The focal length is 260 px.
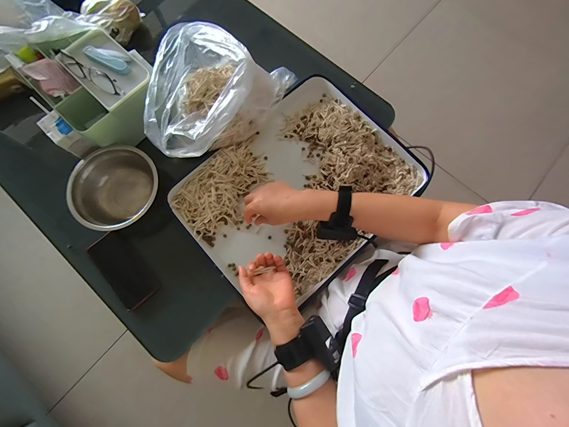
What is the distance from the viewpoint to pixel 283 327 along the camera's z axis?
0.392 meters

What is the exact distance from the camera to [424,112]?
1229 mm

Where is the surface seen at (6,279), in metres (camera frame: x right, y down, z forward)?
(-1.009, 0.239, 0.935)

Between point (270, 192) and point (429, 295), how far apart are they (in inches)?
11.08

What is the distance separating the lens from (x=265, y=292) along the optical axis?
0.430m

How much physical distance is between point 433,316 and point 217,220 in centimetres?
40.5

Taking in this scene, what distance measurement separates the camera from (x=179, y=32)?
472 millimetres

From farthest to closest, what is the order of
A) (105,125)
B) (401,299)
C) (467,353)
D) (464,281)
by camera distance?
(105,125), (401,299), (464,281), (467,353)

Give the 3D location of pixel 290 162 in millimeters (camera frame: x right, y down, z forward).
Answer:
(14, -113, 569)

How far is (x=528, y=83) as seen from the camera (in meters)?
1.088

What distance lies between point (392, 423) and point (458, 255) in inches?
7.77

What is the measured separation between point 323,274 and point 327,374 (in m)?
0.175

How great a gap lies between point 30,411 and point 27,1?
36.79 inches

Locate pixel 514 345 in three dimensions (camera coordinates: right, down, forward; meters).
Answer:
(0.171, 0.098, 0.191)

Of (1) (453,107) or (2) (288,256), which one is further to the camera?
(1) (453,107)

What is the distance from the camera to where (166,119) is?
485 millimetres

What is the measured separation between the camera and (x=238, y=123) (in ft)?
1.708

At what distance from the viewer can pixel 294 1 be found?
1192 millimetres

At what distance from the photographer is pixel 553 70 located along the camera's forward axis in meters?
1.061

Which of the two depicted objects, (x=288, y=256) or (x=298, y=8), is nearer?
(x=288, y=256)

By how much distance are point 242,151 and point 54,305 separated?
1019 millimetres

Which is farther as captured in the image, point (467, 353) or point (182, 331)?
point (182, 331)

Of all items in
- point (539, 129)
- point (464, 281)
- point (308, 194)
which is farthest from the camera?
point (539, 129)
